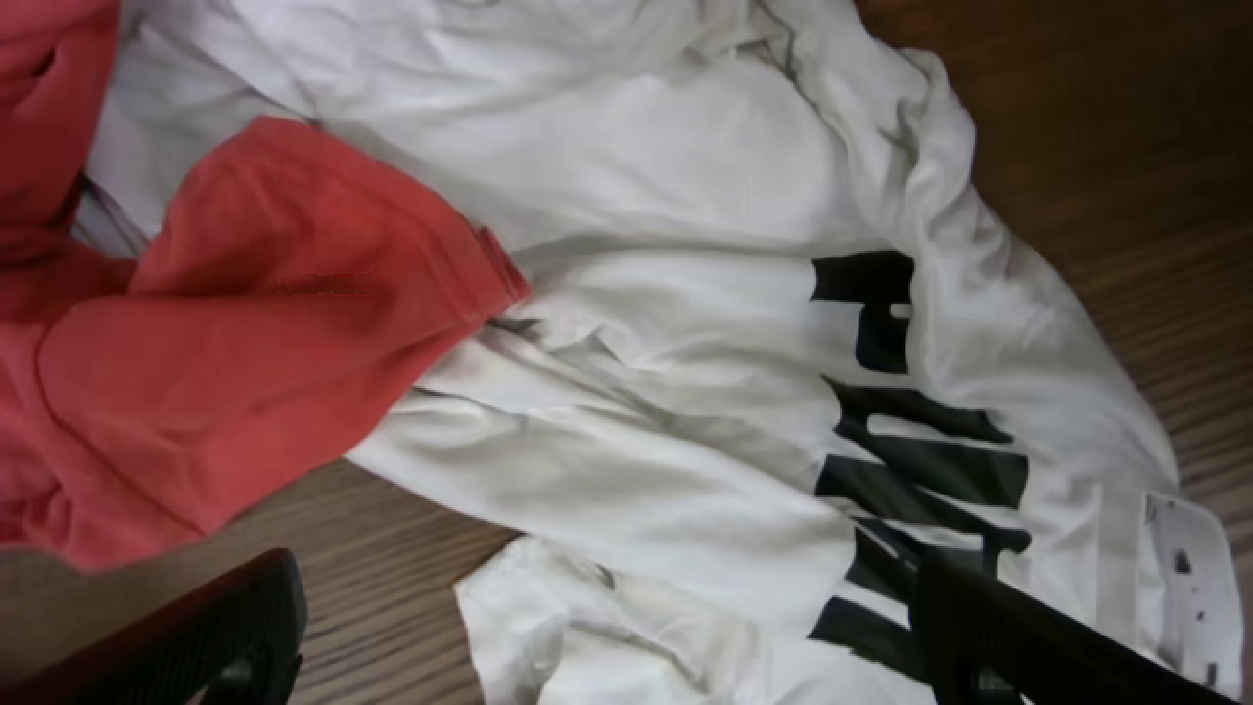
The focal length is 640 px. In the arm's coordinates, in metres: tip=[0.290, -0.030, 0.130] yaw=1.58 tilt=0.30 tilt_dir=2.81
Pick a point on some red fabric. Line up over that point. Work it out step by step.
Red fabric: at (206, 363)
Where the gripper would land: (585, 402)
Offset right in the image ≈ -0.109 m
Offset up in the image ≈ 0.018 m
Image right, in the arm's axes = (cos(yaw), sin(yaw)) = (cos(1.58), sin(1.58)) = (-0.009, 1.000)
Image up, in the arm's axes = (-sin(yaw), cos(yaw)) = (-1.000, -0.009)
Move = offset right × image right + offset up × image up = -0.109 × (-0.009, 1.000) + 0.018 × (-1.000, -0.009) = (-0.017, -0.109) m
Target = tip + move = (0.290, -0.030) + (-0.017, -0.109) = (0.273, -0.139) m
Length of the move = √((-0.017)² + (-0.109)²) = 0.110 m
Lined up before the move (within 0.02 m)? 0.110 ≥ 0.02, so no
